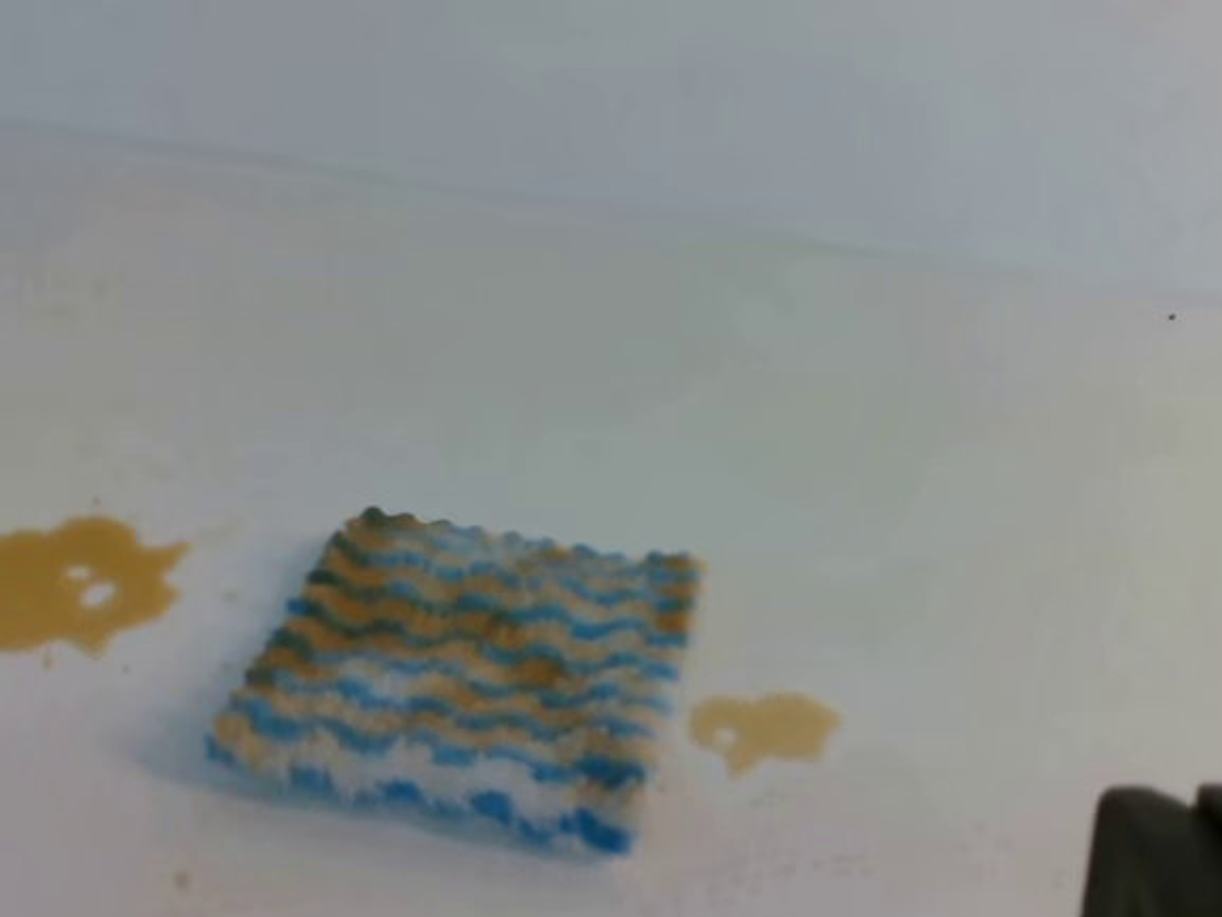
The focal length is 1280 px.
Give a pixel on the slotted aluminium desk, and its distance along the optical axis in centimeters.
I don't see the slotted aluminium desk anywhere in the frame.
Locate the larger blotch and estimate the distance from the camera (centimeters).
[83, 583], 34.7 centimeters
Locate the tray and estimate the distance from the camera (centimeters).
I can't spot any tray.
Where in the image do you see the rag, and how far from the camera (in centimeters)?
[462, 674], 33.0 centimeters
